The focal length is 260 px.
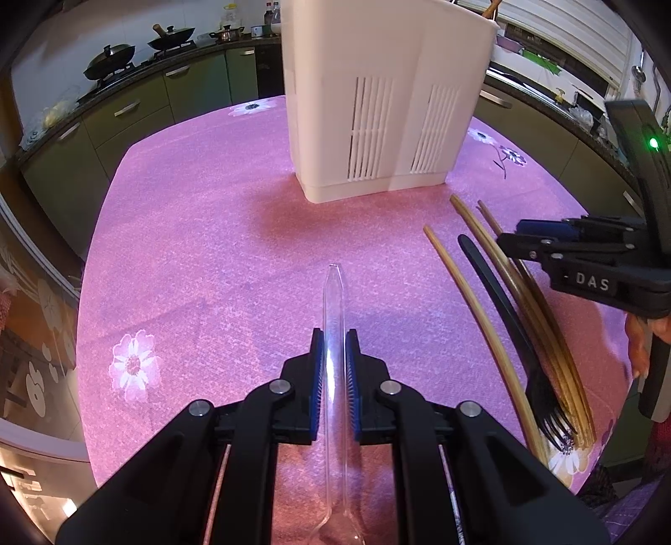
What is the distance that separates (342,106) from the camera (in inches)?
4.87

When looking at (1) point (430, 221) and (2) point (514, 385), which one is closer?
(2) point (514, 385)

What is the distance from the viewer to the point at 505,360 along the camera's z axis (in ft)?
0.393

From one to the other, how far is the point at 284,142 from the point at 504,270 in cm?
23.8

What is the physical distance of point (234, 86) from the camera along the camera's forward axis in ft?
3.729

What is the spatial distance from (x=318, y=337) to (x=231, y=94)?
1682 mm

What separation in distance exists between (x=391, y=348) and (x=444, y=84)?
0.167 meters

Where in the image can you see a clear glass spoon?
(334,318)

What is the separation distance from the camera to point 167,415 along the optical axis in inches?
3.87

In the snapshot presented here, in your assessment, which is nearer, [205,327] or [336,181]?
[205,327]

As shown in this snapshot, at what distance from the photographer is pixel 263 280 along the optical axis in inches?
5.80

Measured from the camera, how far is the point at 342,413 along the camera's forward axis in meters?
0.108

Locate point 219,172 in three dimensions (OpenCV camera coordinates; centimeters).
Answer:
(-10.6, -9.6, 21.1)

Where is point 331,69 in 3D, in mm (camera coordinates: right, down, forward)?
(-1, -106, 102)

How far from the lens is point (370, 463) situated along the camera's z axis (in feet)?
0.310

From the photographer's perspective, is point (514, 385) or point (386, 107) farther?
point (386, 107)

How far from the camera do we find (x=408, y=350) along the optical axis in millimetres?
127

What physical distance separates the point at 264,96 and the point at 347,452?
1.478m
